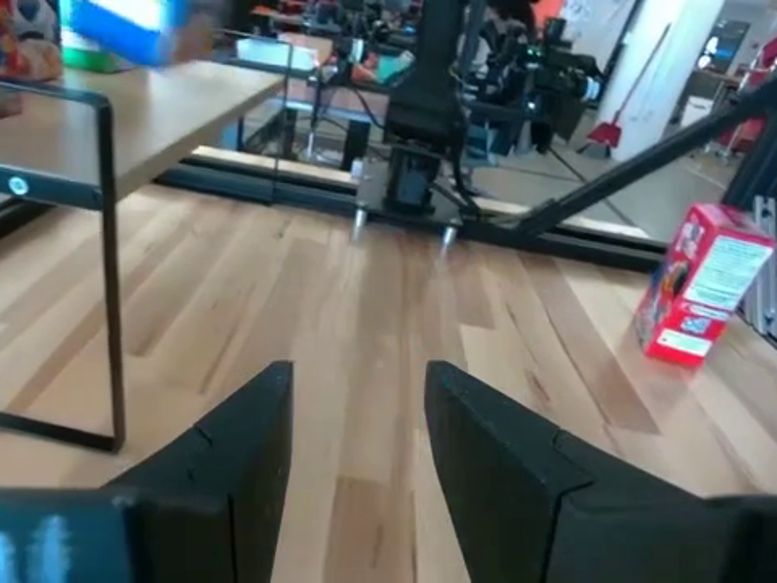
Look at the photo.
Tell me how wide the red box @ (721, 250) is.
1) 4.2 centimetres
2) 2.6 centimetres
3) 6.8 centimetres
3
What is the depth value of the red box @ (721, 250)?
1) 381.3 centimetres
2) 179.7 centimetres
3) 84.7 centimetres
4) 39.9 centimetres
4
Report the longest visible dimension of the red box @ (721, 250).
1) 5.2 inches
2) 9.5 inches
1
